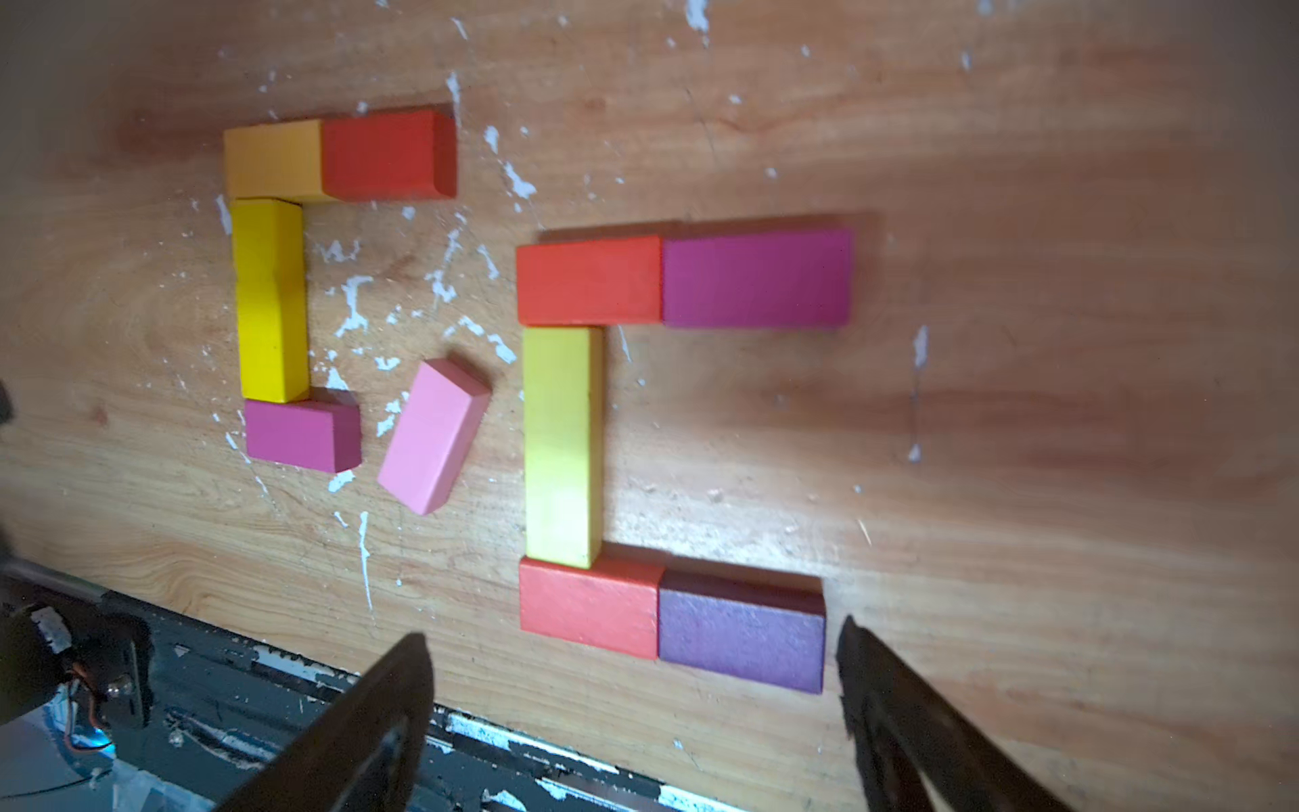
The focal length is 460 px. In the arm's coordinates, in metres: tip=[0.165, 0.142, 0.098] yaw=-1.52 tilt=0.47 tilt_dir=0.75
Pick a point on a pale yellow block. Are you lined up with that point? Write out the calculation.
Pale yellow block: pixel (563, 446)
Where the gripper would land: (709, 512)
Gap right in the picture ≈ -0.056 m
Gap up in the picture ≈ 0.023 m
Picture right, in the arm's axes = (cos(yaw), sin(yaw)) = (cos(-1.52), sin(-1.52)) = (0.051, -0.999)
Picture up, in the arm's axes = (-sin(yaw), cos(yaw)) = (0.999, 0.051)
Move = gap right × picture right + gap up × picture up = -0.056 × (0.051, -0.999) + 0.023 × (0.999, 0.051) = (0.020, 0.057) m
Goal = tip + move = (0.165, 0.142) + (0.020, 0.057) = (0.185, 0.199) m
Length of the move = √(0.020² + 0.057²) = 0.060 m
Lined up (within 0.02 m)? 0.060 ≥ 0.02, so no
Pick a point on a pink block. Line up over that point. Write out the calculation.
Pink block: pixel (434, 436)
Where the gripper would land: (709, 512)
Gap right in the picture ≈ -0.119 m
Gap up in the picture ≈ 0.022 m
Picture right, in the arm's axes = (cos(yaw), sin(yaw)) = (cos(-1.52), sin(-1.52)) = (0.051, -0.999)
Picture up, in the arm's axes = (-sin(yaw), cos(yaw)) = (0.999, 0.051)
Move = gap right × picture right + gap up × picture up = -0.119 × (0.051, -0.999) + 0.022 × (0.999, 0.051) = (0.016, 0.120) m
Goal = tip + move = (0.165, 0.142) + (0.016, 0.120) = (0.181, 0.262) m
Length of the move = √(0.016² + 0.120²) = 0.121 m
Lined up already (within 0.02 m)? 0.121 ≥ 0.02, so no
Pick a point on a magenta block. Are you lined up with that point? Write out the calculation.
Magenta block: pixel (757, 278)
Where the gripper would land: (709, 512)
Gap right in the picture ≈ 0.016 m
Gap up in the picture ≈ 0.081 m
Picture right, in the arm's axes = (cos(yaw), sin(yaw)) = (cos(-1.52), sin(-1.52)) = (0.051, -0.999)
Picture up, in the arm's axes = (-sin(yaw), cos(yaw)) = (0.999, 0.051)
Move = gap right × picture right + gap up × picture up = 0.016 × (0.051, -0.999) + 0.081 × (0.999, 0.051) = (0.082, -0.012) m
Goal = tip + move = (0.165, 0.142) + (0.082, -0.012) = (0.247, 0.130) m
Length of the move = √(0.082² + (-0.012)²) = 0.083 m
Lined up (within 0.02 m)? 0.083 ≥ 0.02, so no
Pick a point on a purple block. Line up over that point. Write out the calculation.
Purple block: pixel (741, 630)
Where the gripper would land: (709, 512)
Gap right in the picture ≈ 0.015 m
Gap up in the picture ≈ -0.036 m
Picture right, in the arm's axes = (cos(yaw), sin(yaw)) = (cos(-1.52), sin(-1.52)) = (0.051, -0.999)
Picture up, in the arm's axes = (-sin(yaw), cos(yaw)) = (0.999, 0.051)
Move = gap right × picture right + gap up × picture up = 0.015 × (0.051, -0.999) + (-0.036) × (0.999, 0.051) = (-0.035, -0.017) m
Goal = tip + move = (0.165, 0.142) + (-0.035, -0.017) = (0.130, 0.125) m
Length of the move = √((-0.035)² + (-0.017)²) = 0.039 m
Lined up already (within 0.02 m)? 0.039 ≥ 0.02, so no
